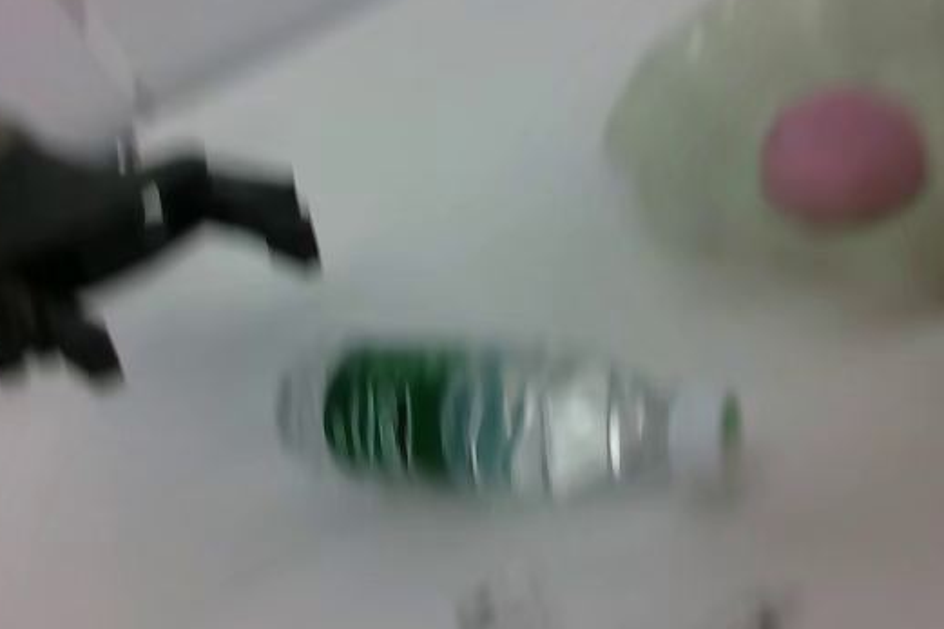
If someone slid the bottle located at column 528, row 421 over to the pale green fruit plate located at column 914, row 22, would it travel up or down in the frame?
up
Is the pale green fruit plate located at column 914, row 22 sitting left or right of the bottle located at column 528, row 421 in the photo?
right
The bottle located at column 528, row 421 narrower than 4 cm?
no
